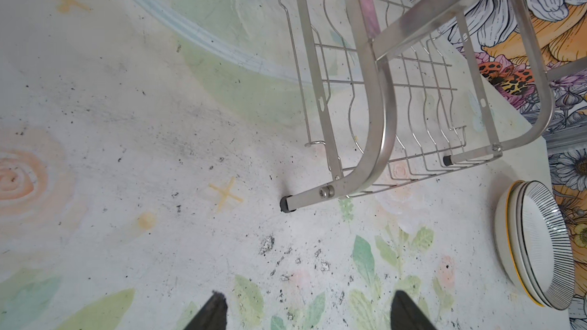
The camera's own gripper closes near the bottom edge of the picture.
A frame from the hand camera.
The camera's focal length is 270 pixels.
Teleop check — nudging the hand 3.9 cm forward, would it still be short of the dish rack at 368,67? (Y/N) Y
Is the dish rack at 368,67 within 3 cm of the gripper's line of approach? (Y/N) N
